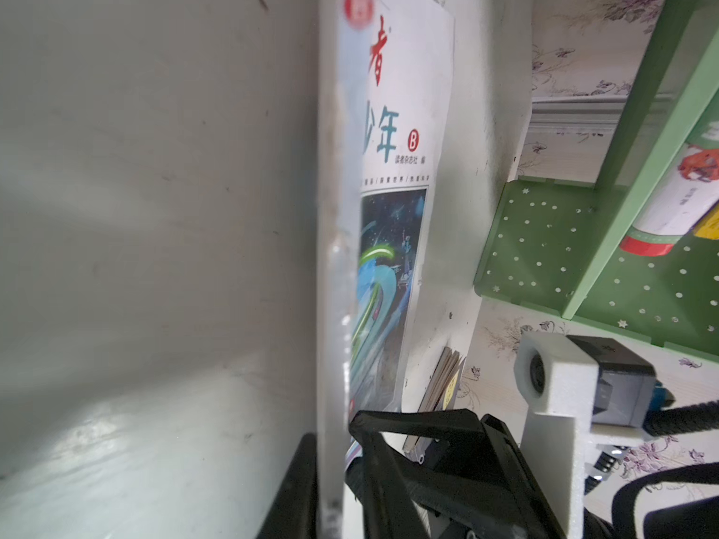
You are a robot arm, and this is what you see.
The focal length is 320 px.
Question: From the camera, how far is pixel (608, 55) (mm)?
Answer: It's 514 mm away.

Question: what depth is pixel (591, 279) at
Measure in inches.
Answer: Pixel (591, 279) sits about 12.5 in away.

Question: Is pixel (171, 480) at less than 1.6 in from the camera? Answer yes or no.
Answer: No

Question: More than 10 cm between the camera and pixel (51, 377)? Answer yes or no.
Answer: No

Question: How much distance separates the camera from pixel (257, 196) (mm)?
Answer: It's roughly 99 mm from the lens.

